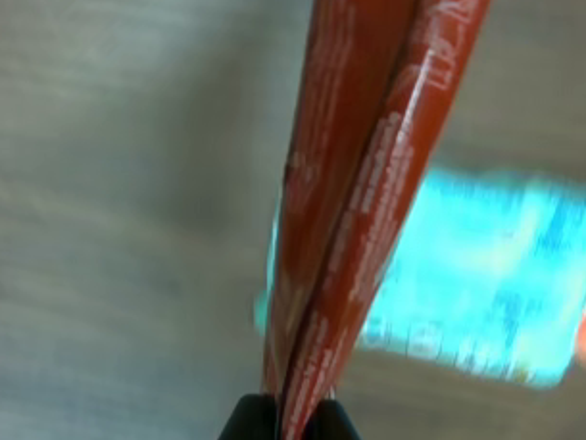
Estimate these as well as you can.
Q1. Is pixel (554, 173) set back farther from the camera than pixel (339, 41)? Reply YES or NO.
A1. YES

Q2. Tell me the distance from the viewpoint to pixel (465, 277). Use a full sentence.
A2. Pixel (465, 277) is at a depth of 23.3 cm.

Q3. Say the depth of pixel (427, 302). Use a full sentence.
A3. The picture puts pixel (427, 302) at a depth of 23.3 cm.

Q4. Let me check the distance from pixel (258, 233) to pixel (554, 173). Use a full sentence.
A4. The actual distance between pixel (258, 233) and pixel (554, 173) is close to 12.5 cm.

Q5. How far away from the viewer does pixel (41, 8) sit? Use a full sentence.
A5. The distance from the camera to pixel (41, 8) is 22.2 cm.

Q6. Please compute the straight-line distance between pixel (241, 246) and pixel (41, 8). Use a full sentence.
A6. The direct distance between pixel (241, 246) and pixel (41, 8) works out to 11.4 cm.

